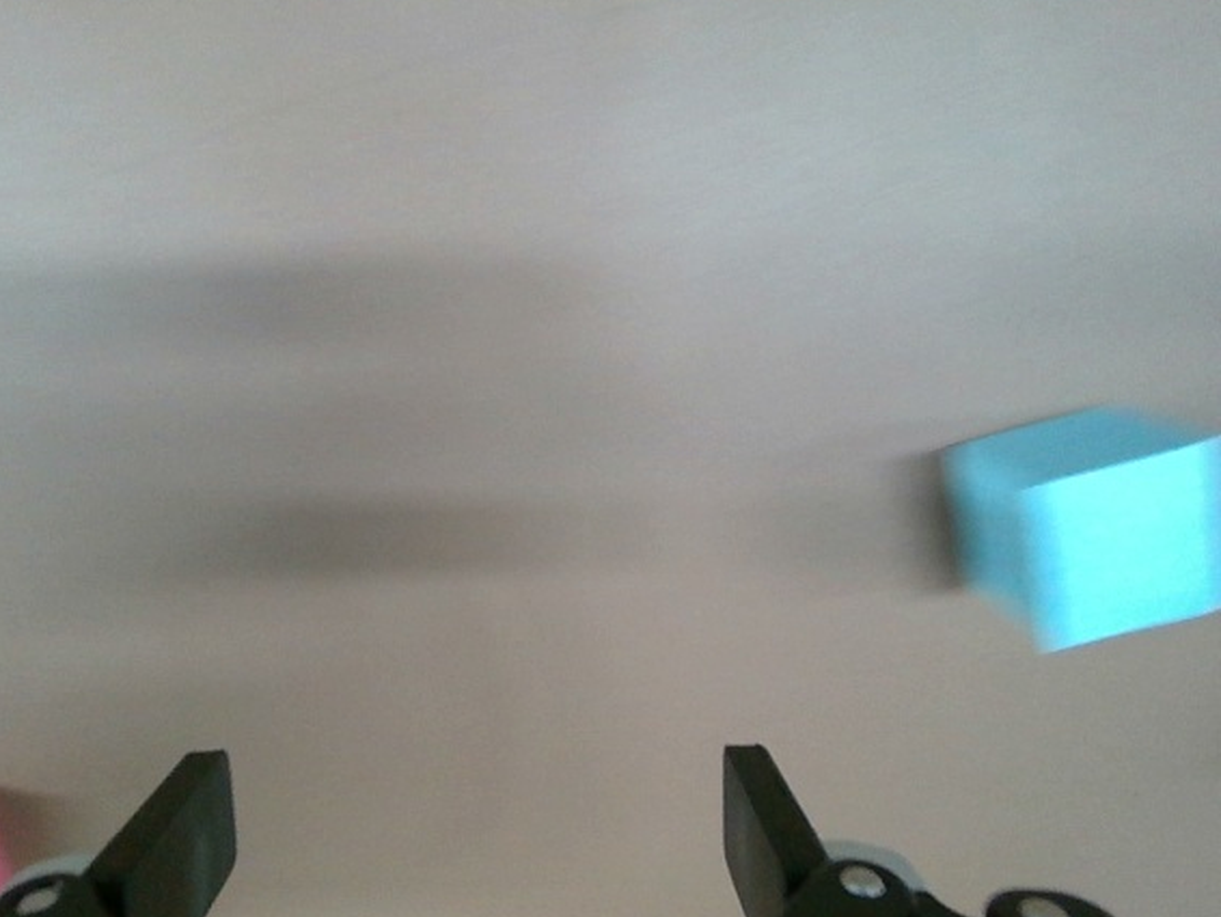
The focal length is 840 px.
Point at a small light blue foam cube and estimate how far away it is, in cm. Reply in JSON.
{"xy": [1088, 510], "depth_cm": 26.9}
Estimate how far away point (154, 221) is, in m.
0.307
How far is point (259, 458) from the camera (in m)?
0.330
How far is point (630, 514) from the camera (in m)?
0.333
